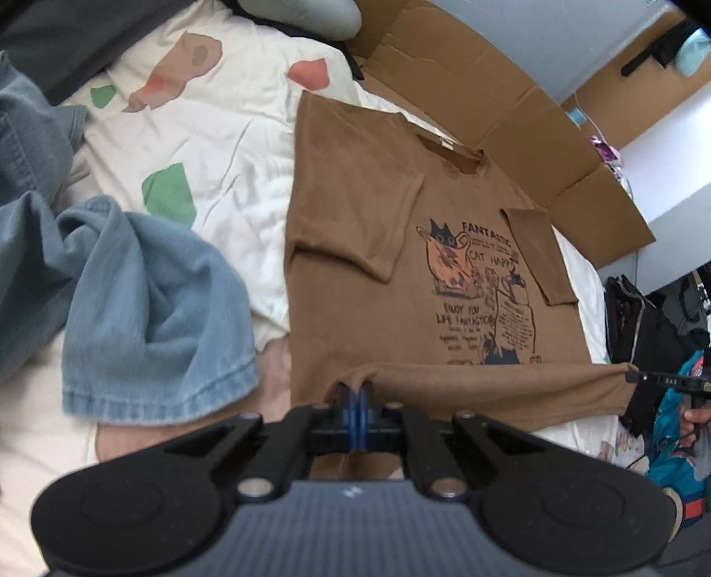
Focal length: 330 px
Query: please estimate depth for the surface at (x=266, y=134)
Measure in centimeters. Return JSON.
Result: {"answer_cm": 32.7}
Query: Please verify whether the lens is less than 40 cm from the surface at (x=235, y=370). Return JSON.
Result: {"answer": true}
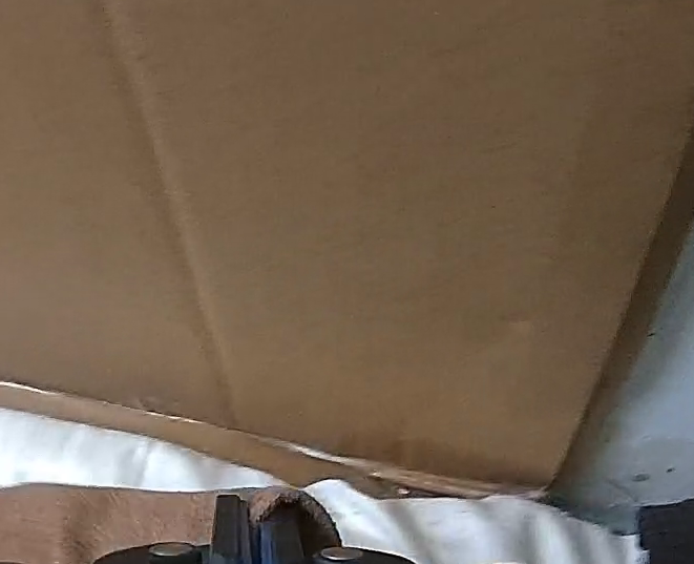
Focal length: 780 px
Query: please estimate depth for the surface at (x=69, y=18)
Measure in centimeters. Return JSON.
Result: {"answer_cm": 14.6}
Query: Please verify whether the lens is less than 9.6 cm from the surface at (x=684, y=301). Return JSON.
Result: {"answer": false}
